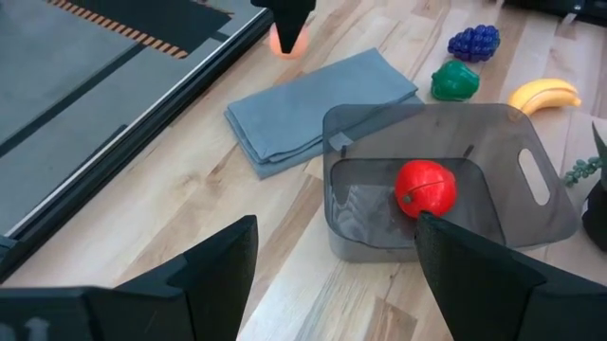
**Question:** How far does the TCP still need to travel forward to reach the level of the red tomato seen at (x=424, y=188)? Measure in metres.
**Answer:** Roughly 0.169 m ahead of the tips.

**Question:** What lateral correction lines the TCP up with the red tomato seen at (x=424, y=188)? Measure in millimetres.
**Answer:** From here, 99 mm right.

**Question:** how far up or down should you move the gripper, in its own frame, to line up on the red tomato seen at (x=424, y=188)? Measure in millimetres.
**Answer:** It's 55 mm down in the gripper's frame.

